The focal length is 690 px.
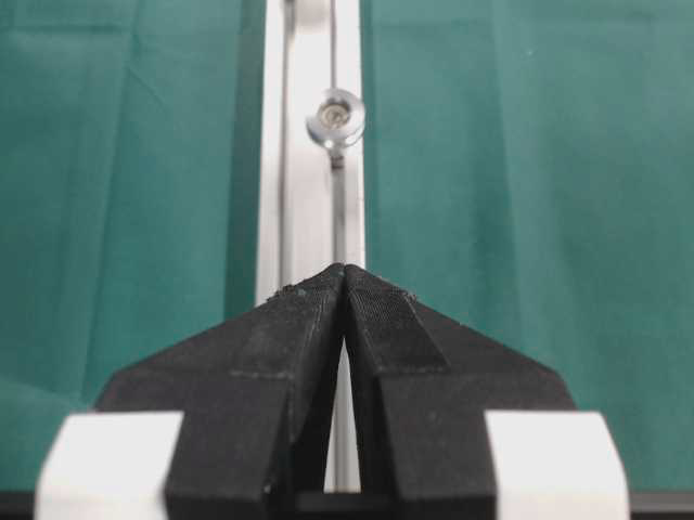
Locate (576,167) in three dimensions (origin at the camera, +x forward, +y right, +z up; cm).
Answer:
(42.8, 15.0, 5.5)

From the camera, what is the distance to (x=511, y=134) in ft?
1.433

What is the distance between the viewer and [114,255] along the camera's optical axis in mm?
408

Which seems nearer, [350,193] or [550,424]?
[550,424]

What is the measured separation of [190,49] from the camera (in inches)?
18.42

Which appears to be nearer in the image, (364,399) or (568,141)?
(364,399)

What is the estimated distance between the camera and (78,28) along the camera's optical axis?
1.567 ft

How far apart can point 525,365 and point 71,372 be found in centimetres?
35.6

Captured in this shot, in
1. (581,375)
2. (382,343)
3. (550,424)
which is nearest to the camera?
(550,424)

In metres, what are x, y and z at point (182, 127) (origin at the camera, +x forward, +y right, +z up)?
(0.443, -0.098, 0.083)

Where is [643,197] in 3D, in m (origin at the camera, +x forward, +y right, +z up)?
(0.421, 0.189, 0.035)

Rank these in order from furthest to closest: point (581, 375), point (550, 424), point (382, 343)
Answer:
point (581, 375)
point (382, 343)
point (550, 424)

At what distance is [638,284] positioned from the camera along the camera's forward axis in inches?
15.63

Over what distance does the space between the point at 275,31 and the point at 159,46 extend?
8.0cm

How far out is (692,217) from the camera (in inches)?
16.36

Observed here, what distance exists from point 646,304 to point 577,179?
87 millimetres

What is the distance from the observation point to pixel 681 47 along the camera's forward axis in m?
0.468

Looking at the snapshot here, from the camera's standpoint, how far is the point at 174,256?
1.336ft

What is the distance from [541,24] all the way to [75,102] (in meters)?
0.320

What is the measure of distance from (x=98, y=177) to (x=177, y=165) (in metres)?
0.050

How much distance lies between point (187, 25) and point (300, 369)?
17.67 inches

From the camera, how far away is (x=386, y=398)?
0.203ft
